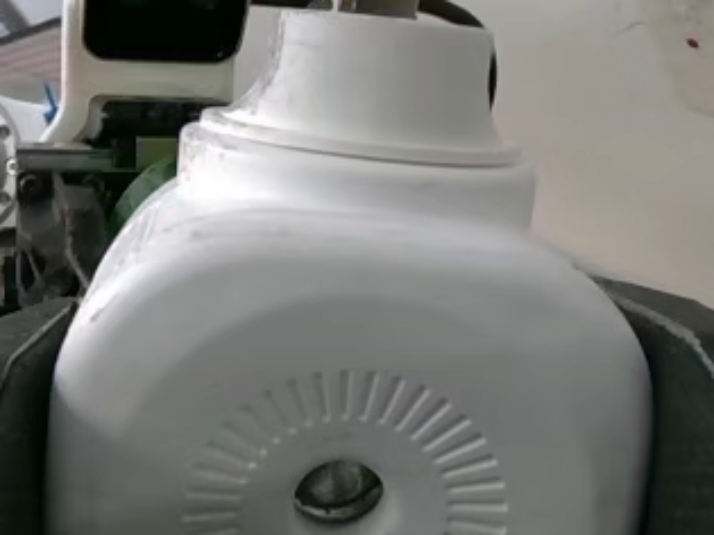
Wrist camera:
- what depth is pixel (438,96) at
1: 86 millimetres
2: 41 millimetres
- 1
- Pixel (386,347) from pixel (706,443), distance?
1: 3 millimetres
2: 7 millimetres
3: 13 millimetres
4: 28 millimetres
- 4
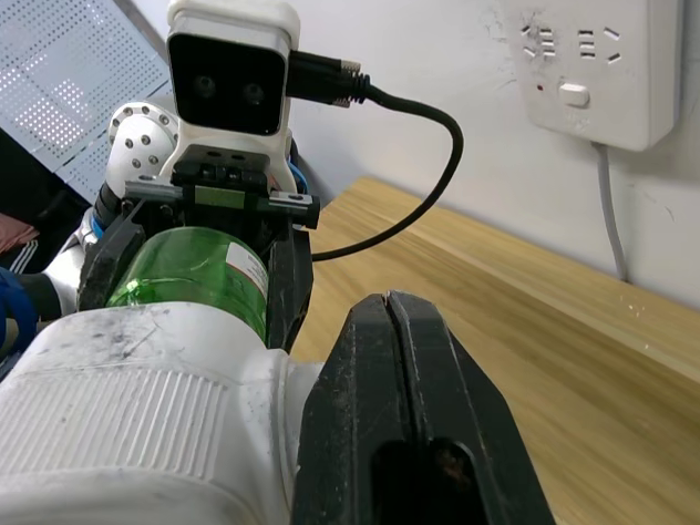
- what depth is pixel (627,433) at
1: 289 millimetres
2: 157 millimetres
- 1
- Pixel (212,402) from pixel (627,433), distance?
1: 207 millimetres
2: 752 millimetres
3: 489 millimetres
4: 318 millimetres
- 4
